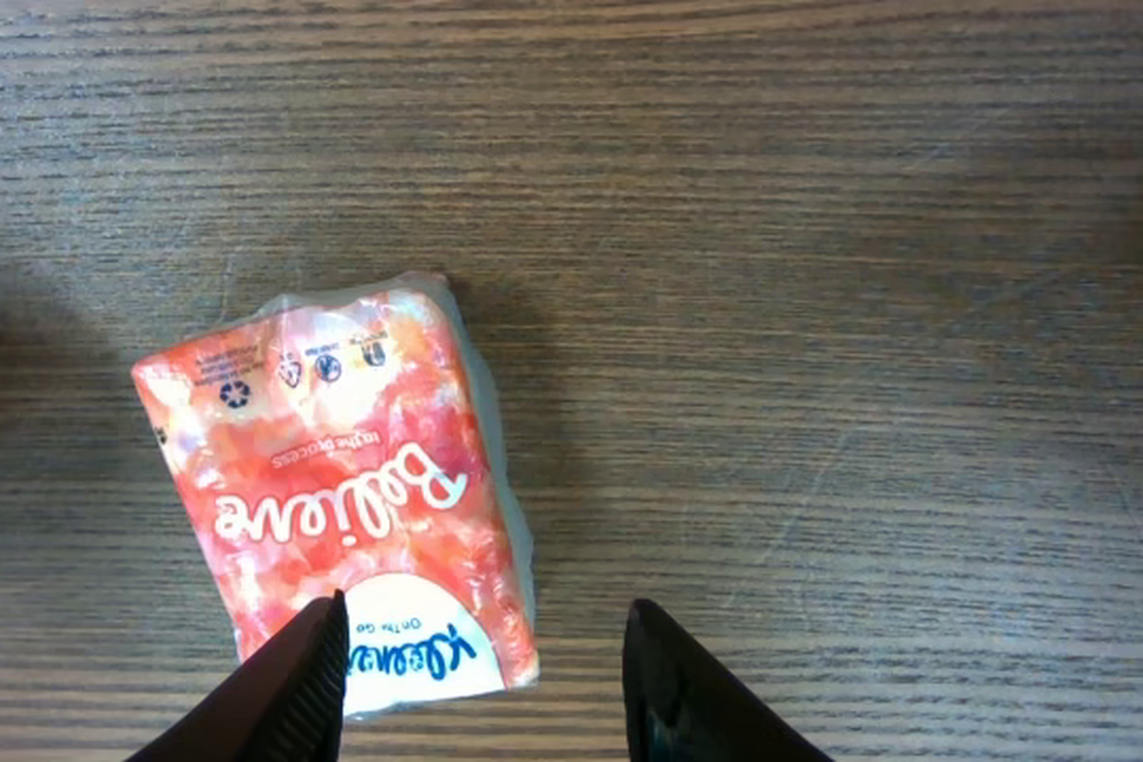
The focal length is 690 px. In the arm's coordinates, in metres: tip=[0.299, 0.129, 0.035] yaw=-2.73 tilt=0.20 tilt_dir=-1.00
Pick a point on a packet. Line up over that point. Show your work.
Packet: at (324, 415)
Where the gripper would land: (487, 560)
Offset right in the image ≈ -0.027 m
Offset up in the image ≈ 0.024 m
Image right, in the arm's axes = (cos(yaw), sin(yaw)) = (cos(-2.73), sin(-2.73)) = (-0.916, -0.400)
Image up, in the arm's axes = (-sin(yaw), cos(yaw)) = (0.400, -0.916)
Move = offset right * image right + offset up * image up = -0.027 * (-0.916, -0.400) + 0.024 * (0.400, -0.916) = (0.034, -0.011) m
New position = tip + move = (0.299, 0.129) + (0.034, -0.011) = (0.333, 0.118) m
Length of the move = sqrt(0.034^2 + (-0.011)^2) = 0.036 m
Lined up already (within 0.02 m)? 0.036 >= 0.02, so no
